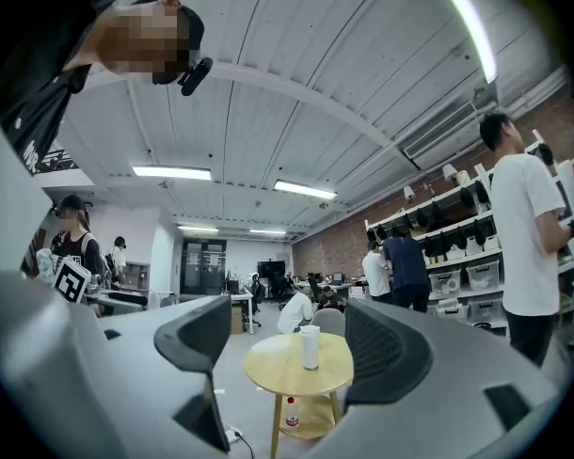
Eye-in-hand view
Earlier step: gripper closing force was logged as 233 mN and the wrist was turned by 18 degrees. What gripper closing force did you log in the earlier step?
The logged gripper closing force was 233 mN.

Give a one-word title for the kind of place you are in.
Workshop

Where along the depth axis is the point at (237, 311), counting from the camera? No need to be exact. Reply in plain English.
From where the picture was taken, the point at (237, 311) is about 2.5 meters away.

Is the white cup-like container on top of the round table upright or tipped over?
Upright

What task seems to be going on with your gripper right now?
Reaching toward a small table

Let me know the depth of the point at (349, 143). No need to be exact. Reply in plain English.
In this image, the depth of the point at (349, 143) is roughly 1.9 meters.

How much extra depth does the point at (157, 205) have over the white bottle at pixel (310, 347)? No need to be exact. Reply in plain English.
Seen from the camera, the point at (157, 205) lies further off than the white bottle at pixel (310, 347) by about 2.5 meters.

How far away from the viewer does the point at (405, 180) sit? No need to be exact. Reply in plain English.
The point at (405, 180) has a depth from the camera of 2.3 meters.

